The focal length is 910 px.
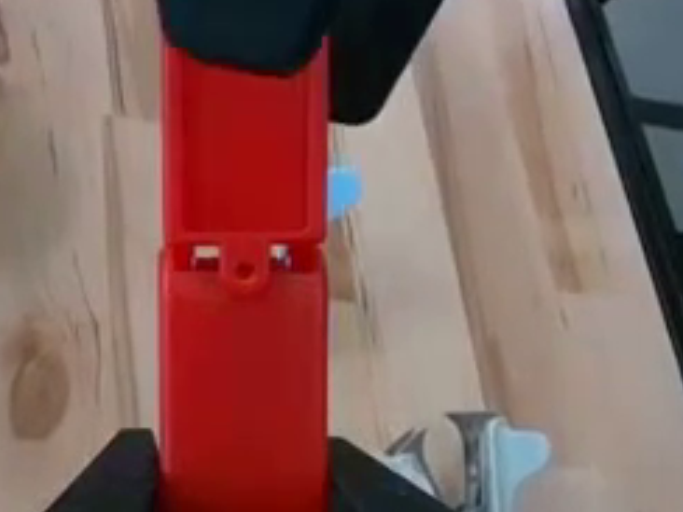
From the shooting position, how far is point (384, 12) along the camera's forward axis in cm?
10.0

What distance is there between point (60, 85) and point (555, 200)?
206 mm

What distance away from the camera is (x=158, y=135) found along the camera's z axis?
0.32 metres

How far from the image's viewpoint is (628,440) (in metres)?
0.35

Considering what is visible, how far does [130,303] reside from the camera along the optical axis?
11.00 inches

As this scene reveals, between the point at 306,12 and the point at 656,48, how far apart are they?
2338mm

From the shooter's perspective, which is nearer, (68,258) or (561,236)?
(68,258)

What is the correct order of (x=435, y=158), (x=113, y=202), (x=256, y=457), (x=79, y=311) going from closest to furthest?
(x=256, y=457) < (x=79, y=311) < (x=113, y=202) < (x=435, y=158)

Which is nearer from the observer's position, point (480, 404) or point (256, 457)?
point (256, 457)

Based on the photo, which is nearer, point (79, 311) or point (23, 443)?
point (23, 443)

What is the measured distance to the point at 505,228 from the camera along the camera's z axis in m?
0.38

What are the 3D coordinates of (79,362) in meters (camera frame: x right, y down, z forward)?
(-0.078, 0.031, 0.262)

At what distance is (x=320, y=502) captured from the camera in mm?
93

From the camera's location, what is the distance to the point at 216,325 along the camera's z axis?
0.09 metres

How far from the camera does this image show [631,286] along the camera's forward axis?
15.50 inches

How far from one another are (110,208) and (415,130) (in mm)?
138

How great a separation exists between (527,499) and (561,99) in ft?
0.62

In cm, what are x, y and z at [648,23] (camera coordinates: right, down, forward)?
(67.4, -52.1, 229.6)

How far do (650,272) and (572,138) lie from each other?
0.07 metres

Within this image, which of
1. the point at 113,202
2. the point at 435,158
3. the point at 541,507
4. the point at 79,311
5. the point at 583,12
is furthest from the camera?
the point at 583,12

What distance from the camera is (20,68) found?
0.988ft

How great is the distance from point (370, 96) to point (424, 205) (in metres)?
0.26

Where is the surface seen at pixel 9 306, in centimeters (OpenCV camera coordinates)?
(-9.9, 1.5, 25.9)
